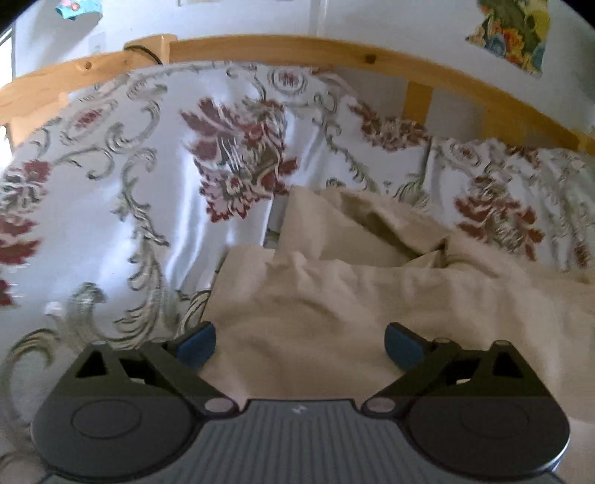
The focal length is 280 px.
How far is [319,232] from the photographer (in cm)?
24.0

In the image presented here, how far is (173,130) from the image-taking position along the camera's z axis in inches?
9.23

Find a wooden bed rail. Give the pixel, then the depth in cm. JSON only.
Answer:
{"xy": [297, 48], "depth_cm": 39.5}

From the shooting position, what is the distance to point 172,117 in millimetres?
239

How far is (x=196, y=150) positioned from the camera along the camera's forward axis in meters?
0.241

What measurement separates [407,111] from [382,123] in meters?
0.085

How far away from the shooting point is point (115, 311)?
0.149m

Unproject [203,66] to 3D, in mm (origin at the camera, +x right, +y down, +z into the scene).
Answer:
(-137, -271, 307)

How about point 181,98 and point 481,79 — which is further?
point 481,79

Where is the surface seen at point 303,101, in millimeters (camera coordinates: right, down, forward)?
(4, -231, 361)

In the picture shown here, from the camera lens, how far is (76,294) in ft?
0.442

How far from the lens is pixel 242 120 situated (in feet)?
0.949

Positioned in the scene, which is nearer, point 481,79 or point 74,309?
point 74,309

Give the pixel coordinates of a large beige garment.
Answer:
(353, 282)

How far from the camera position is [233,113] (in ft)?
0.941

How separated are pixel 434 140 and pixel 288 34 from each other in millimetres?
352

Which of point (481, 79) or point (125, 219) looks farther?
point (481, 79)

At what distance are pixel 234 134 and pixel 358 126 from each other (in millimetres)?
228

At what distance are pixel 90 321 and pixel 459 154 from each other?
0.550 metres
